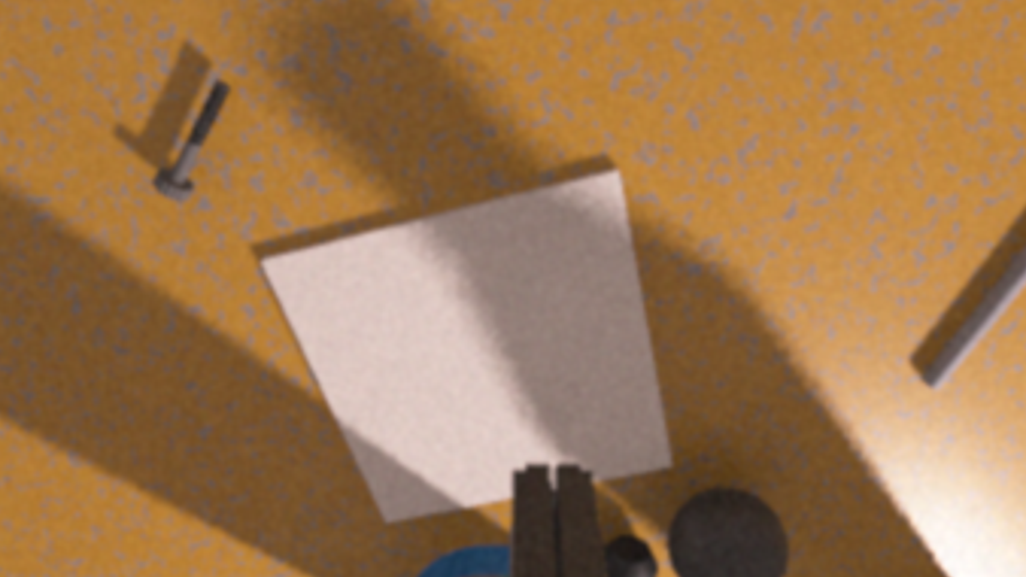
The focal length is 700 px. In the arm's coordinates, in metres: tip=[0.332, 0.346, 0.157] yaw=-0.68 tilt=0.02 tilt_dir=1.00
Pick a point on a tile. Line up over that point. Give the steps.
Tile: at (484, 344)
Where the gripper would land: (542, 337)
Offset right in the picture ≈ -0.018 m
Offset up in the picture ≈ -0.003 m
Picture right, in the arm's axes = (cos(yaw), sin(yaw)) = (cos(-0.68), sin(-0.68)) = (0.778, -0.629)
Picture up, in the arm's axes = (-sin(yaw), cos(yaw)) = (0.629, 0.778)
Move = offset right × picture right + offset up × picture up = -0.018 × (0.778, -0.629) + (-0.003) × (0.629, 0.778) = (-0.016, 0.009) m
Target = tip + move = (0.332, 0.346) + (-0.016, 0.009) = (0.316, 0.355) m
Length of the move = √((-0.016)² + 0.009²) = 0.018 m
Lined up before moving (within 0.02 m)? 0.018 < 0.02, so yes
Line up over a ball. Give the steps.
Ball: at (727, 548)
Where the gripper would land: (542, 337)
Offset right in the picture ≈ 0.059 m
Offset up in the picture ≈ -0.056 m
Picture right, in the arm's axes = (cos(yaw), sin(yaw)) = (cos(-0.68), sin(-0.68)) = (0.778, -0.629)
Picture up, in the arm's axes = (-sin(yaw), cos(yaw)) = (0.629, 0.778)
Move = offset right × picture right + offset up × picture up = 0.059 × (0.778, -0.629) + (-0.056) × (0.629, 0.778) = (0.011, -0.081) m
Target = tip + move = (0.332, 0.346) + (0.011, -0.081) = (0.343, 0.265) m
Length of the move = √(0.011² + (-0.081)²) = 0.082 m
Lined up before moving (within 0.02 m)? 0.082 ≥ 0.02, so no
